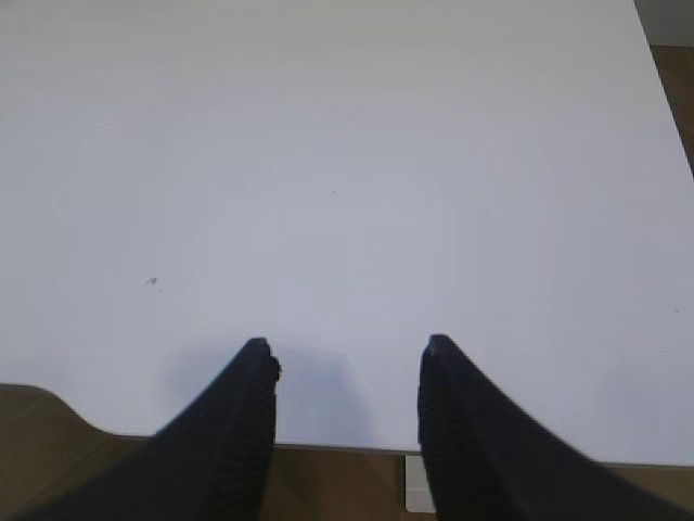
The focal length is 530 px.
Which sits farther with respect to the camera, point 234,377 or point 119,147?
point 119,147

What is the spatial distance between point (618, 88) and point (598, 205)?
126mm

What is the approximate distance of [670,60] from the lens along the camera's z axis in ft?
5.137

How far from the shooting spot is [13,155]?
401 mm

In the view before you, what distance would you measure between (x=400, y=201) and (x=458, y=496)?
309 mm

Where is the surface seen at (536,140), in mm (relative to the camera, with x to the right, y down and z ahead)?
(147, -78, 421)

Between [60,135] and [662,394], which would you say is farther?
[60,135]

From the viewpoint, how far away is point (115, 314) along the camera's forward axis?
34.2 centimetres

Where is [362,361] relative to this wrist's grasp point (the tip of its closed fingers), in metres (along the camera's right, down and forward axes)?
(0.010, 0.050, 0.209)

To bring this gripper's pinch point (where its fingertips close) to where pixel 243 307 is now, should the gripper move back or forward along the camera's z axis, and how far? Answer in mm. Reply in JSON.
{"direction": "forward", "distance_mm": 224}

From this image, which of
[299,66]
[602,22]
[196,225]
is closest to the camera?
[196,225]

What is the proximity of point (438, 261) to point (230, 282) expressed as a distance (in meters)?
0.142

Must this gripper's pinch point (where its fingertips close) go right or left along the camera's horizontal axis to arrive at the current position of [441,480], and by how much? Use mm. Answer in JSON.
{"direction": "right", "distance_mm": 19}

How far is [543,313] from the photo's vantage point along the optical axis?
13.72 inches

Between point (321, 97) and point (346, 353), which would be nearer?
point (346, 353)

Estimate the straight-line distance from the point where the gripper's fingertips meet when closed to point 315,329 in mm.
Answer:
222

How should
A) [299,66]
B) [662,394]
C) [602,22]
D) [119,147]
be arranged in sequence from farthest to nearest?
1. [602,22]
2. [299,66]
3. [119,147]
4. [662,394]

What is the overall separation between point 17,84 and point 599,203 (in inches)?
18.34

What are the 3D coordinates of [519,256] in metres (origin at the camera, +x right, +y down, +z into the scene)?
(0.118, 0.012, 0.369)

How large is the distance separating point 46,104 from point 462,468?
1.481ft

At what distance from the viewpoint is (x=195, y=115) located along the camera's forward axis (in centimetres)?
42.5

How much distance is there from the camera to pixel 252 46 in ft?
1.529

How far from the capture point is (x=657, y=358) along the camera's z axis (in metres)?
0.335

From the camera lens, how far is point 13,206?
379mm

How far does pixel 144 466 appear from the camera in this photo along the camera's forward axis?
0.071 meters

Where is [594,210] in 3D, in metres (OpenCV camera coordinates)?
(0.179, -0.022, 0.389)
